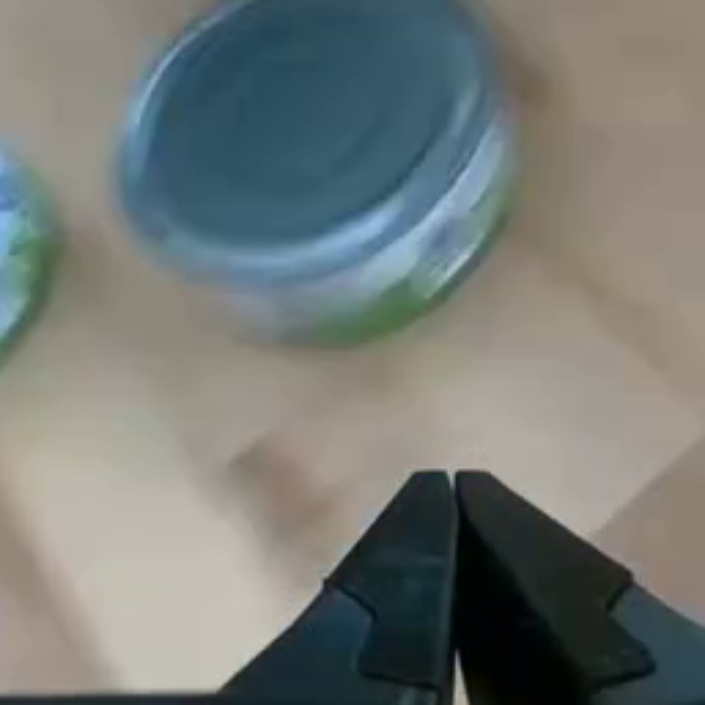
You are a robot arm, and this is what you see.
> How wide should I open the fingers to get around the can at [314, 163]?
7.9 cm.
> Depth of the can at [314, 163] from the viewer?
17.7 cm.
